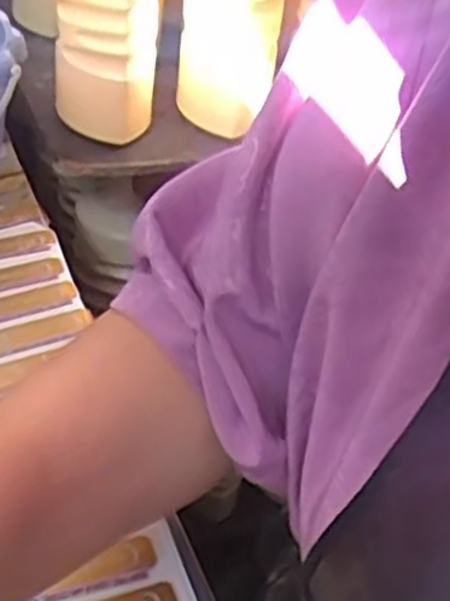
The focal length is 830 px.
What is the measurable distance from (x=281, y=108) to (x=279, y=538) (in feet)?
1.285

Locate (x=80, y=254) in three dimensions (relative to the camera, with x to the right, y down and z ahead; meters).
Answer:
(-0.138, -0.044, 0.785)

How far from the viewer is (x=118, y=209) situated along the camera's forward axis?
76.7 cm

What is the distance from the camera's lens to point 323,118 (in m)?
0.294

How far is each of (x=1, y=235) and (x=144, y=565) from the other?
0.288m

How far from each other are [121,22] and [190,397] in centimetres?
34.5

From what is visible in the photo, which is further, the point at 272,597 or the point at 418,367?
the point at 272,597

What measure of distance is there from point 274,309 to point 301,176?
0.056 m

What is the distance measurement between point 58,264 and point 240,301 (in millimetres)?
282

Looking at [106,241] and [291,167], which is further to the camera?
[106,241]

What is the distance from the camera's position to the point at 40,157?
0.897 m

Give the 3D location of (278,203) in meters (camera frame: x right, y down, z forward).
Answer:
(0.019, -0.036, 0.307)

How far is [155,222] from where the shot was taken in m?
0.363

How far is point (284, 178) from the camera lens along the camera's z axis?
0.995 ft

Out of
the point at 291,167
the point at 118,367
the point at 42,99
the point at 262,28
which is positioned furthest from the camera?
the point at 42,99

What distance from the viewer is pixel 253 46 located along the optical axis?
0.642 meters

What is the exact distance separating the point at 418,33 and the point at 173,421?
0.170 m

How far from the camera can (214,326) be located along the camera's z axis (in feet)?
1.070

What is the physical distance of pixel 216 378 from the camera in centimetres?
33.8

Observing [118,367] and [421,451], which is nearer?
[421,451]

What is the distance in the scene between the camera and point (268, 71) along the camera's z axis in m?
0.661

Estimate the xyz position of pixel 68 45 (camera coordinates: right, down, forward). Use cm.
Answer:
(-11.8, -19.3, 61.7)

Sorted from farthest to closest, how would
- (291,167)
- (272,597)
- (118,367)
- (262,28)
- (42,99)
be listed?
(42,99)
(262,28)
(272,597)
(118,367)
(291,167)
